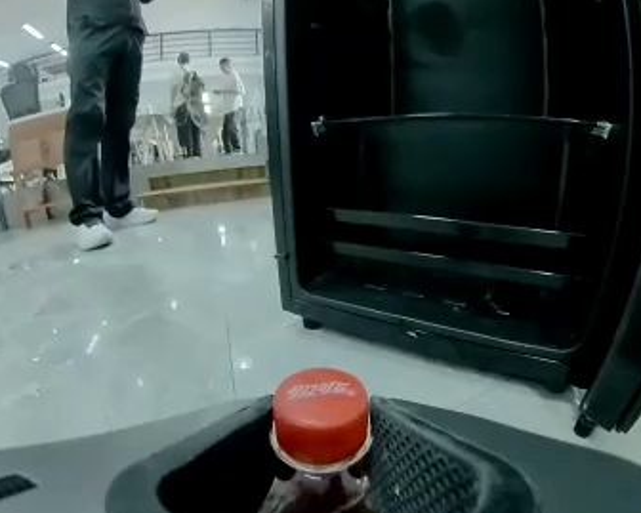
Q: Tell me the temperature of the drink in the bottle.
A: Can't tell from the photo.
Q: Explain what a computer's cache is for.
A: A cache keeps frequently used data close at hand so that it can be accessed faster.
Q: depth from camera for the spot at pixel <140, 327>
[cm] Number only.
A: 39.4
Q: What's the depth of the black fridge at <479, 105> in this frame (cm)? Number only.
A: 43.5
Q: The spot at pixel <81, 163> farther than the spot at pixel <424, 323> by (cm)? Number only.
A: 57.7
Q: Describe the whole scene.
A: A bottle with a red cap is held by a dark gripper in front of an open, empty-looking black fridge. The floor is pale and shiny, and a person in dark trousers and white shoes stands to the left. Two more people are farther back, near some wooden steps and a railing.
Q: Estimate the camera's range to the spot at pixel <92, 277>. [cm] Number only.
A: 60.4
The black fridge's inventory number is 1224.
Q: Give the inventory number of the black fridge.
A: 1224.
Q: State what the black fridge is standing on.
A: The shiny, pale floor.
